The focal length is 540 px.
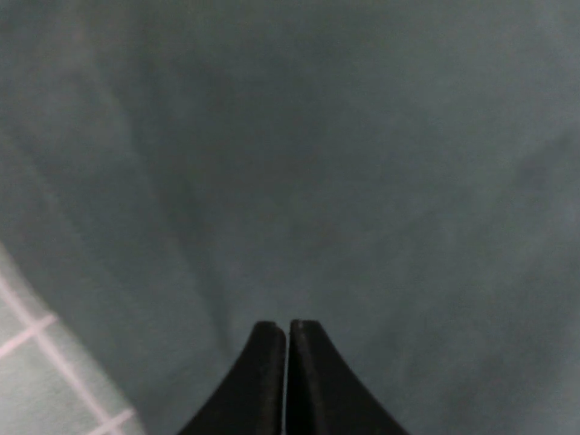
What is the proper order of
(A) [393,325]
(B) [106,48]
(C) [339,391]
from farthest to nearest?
(A) [393,325] → (B) [106,48] → (C) [339,391]

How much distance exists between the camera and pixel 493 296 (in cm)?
15.8

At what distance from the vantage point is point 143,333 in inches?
6.32

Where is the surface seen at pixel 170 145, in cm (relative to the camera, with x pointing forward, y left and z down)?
(14.4, 3.2, -1.9)

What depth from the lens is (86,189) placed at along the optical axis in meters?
0.151

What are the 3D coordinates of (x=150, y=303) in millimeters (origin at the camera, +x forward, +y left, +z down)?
(159, 41, 25)

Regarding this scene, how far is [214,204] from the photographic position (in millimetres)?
148

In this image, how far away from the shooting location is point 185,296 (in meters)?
0.158

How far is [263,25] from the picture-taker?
136mm

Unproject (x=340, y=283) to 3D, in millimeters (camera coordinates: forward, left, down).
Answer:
(154, -14, 19)

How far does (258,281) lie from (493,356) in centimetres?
7.3

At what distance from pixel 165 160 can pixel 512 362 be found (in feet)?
0.380

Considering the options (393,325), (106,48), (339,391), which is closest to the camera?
(339,391)

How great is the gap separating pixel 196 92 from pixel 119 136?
0.026 metres

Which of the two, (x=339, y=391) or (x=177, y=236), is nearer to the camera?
(x=339, y=391)

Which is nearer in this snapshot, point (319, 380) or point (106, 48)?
point (319, 380)

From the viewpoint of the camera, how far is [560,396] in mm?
165

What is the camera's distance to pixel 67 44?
14.1 cm

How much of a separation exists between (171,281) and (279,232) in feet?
0.118

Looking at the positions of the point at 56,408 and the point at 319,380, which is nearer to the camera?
the point at 319,380

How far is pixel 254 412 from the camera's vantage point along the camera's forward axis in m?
0.078

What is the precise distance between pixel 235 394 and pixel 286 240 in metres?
0.068

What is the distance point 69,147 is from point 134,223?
0.027m
